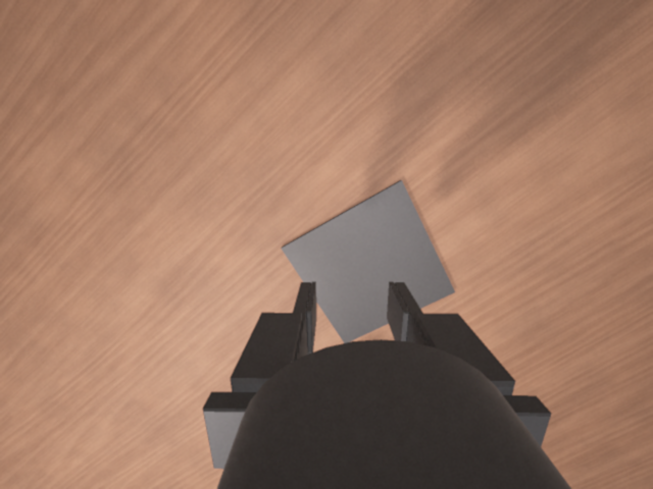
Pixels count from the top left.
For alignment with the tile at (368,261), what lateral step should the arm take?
1.7 cm right.
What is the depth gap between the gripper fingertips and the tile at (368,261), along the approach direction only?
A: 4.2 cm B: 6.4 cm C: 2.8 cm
B
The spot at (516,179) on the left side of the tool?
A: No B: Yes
A
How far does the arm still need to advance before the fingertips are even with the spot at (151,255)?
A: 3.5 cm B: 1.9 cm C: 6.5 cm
C
